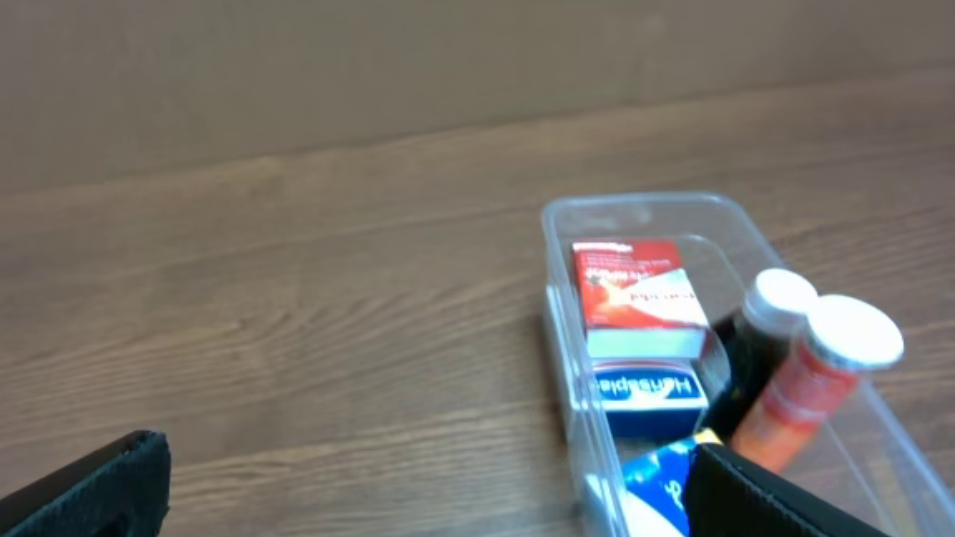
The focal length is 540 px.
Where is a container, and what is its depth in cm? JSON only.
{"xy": [861, 468], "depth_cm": 26.6}
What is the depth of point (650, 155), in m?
0.579
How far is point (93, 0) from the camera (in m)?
0.484
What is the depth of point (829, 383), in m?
0.239
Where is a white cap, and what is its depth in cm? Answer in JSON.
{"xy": [779, 298], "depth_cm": 27.4}
